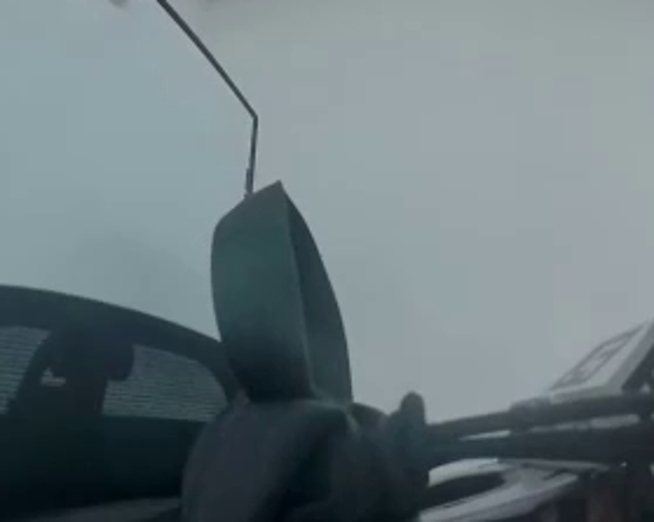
Could you work out the distance between the spot at (491, 246) and the spot at (19, 497)?
A) 69in
B) 38in
Answer:
B
Check whether the distance from the camera to the spot at (36, 118) is below 7in.
A) Yes
B) No
Answer:
B
quick q: the spot at (495, 394) under 50in from the cam?
A) No
B) Yes
Answer:
B
how far the spot at (540, 345) from the spot at (17, 200)
A) 13in
B) 7in
C) 38in
D) 22in
Answer:
C
Judge whether the spot at (26, 235) lies more than 30in away from the camera.
A) Yes
B) No
Answer:
B
How much distance separates the camera from the spot at (491, 246)?
A) 18in
B) 34in
Answer:
B
Roughly how far is the spot at (495, 394) from the spot at (26, 235) in the actual scene?
A) 13in
B) 8in
C) 21in
D) 35in
Answer:
D
Which is farther out, the spot at (19, 497) or the spot at (17, 200)?
A) the spot at (19, 497)
B) the spot at (17, 200)
Answer:
B
